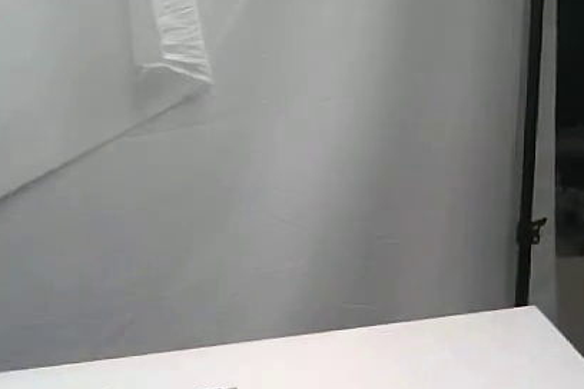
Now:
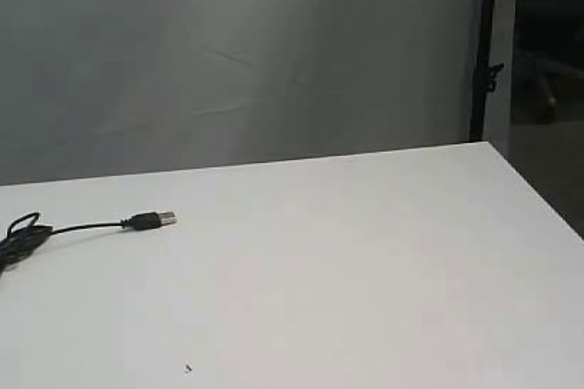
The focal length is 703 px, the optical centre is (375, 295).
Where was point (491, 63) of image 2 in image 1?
[534, 218]
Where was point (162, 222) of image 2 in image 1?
out of view
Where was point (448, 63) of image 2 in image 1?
[492, 219]
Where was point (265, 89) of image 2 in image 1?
[320, 248]
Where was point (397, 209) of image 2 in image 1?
[448, 382]
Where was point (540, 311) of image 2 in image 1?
out of view
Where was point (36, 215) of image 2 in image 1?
out of view
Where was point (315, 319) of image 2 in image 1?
out of view
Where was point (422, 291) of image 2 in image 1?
out of view
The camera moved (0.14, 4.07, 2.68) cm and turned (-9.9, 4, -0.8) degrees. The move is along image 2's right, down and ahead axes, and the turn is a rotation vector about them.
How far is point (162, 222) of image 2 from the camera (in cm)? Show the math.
In image 1: out of view, so can't triangulate
Depth by eye ≈ 55.3 cm
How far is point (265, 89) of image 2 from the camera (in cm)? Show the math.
In image 1: (320, 248)
Lens distortion: small
With the camera's turn undone = (320, 248) rotated by (9.9, -4, 0.8) degrees = (270, 121)
Disparity in y = 121 - 89 = 32 px
Pixels from centre = 121 - 295 = -174 px
Depth = (focal length * move down - pixels from centre * move ahead) / disparity = (703 * 4.07 - (-174) * 2.68) / 32 = (2861.21 - (-466.32)) / 32 = 3327.53 / 32 = 104.0 cm
